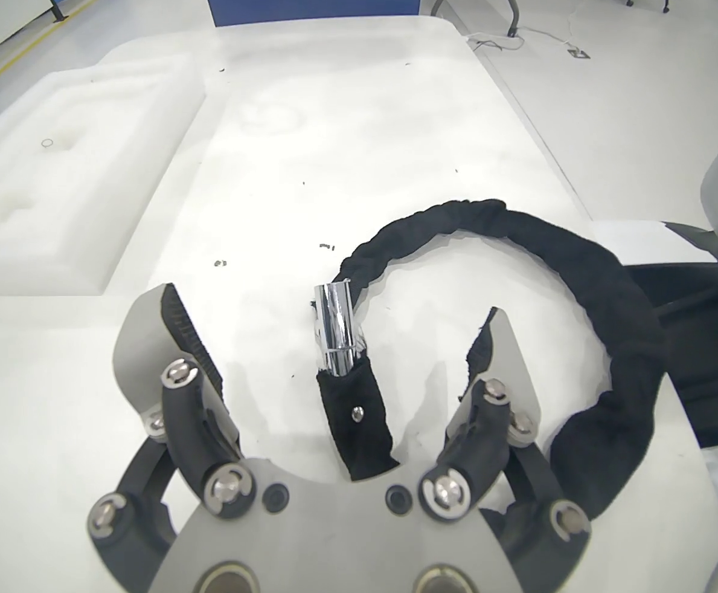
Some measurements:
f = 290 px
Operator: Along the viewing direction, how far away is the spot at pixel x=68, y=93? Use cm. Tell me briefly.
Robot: 29.0 cm, roughly.
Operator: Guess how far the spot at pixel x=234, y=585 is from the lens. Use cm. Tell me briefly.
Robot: About 4.5 cm from the camera.
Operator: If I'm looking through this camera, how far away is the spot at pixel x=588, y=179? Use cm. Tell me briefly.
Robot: That's 124.4 cm.
